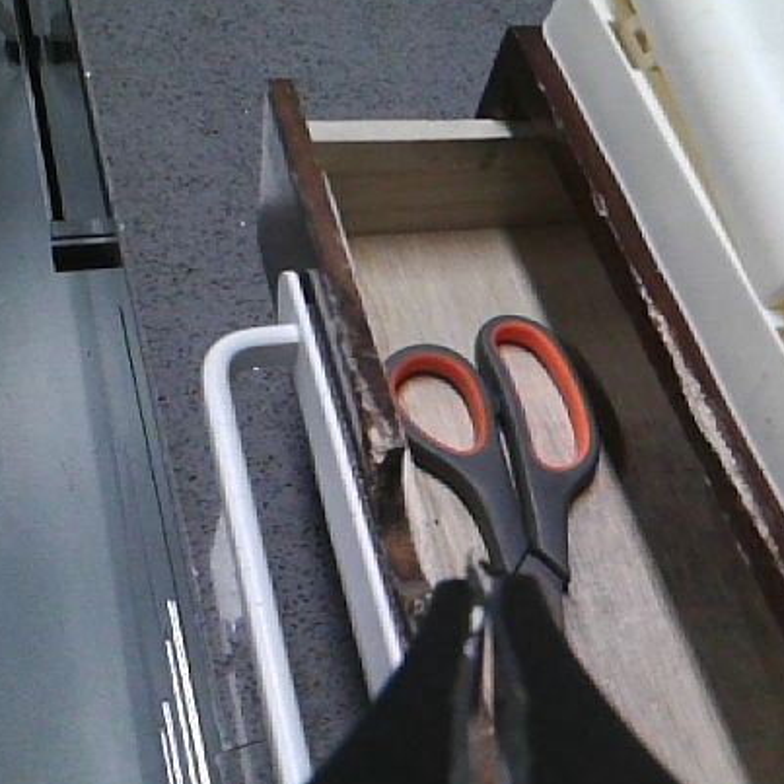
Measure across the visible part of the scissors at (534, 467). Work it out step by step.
Physical size ~ 5.0 cm
Edges: (458, 493), (598, 447)
Size in pixels = sqrt((598 - 458)**2 + (493 - 447)**2) = 147 px
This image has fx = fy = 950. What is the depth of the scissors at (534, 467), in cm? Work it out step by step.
Depth = focal length * physical size / size in pixels = 950 * 5.0 / 147 = 32.3 cm
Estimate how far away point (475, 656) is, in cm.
9.2
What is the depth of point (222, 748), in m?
0.371
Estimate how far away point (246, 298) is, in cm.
48.8
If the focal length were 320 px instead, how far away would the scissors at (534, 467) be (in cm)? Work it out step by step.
Depth = focal length * physical size / size in pixels = 320 * 5.0 / 147 = 10.9 cm
